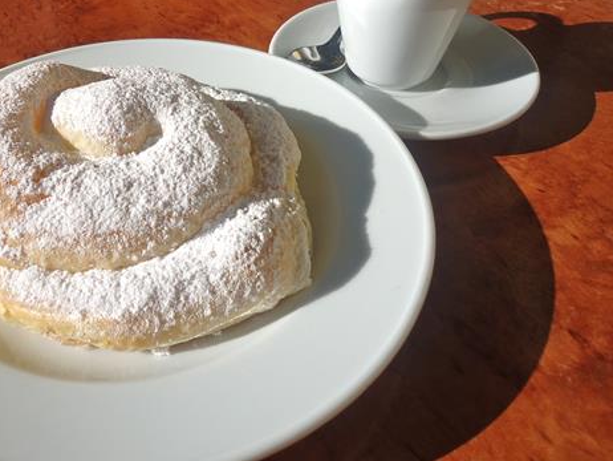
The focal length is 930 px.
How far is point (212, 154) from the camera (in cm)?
31.8
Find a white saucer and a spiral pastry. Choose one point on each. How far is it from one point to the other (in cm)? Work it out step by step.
White saucer: pixel (450, 92), depth ≈ 40.0 cm
Spiral pastry: pixel (122, 205), depth ≈ 30.4 cm
Gap across the image ≈ 13.9 cm
Depth gap = 40.0 - 30.4 = 9.6 cm
Total distance = √(gap across the image² + depth gap²) = √(13.9² + 9.6²) = 16.9 cm
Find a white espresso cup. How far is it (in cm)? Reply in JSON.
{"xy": [397, 11], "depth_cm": 38.7}
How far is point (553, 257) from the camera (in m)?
0.34
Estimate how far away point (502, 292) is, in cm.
32.3
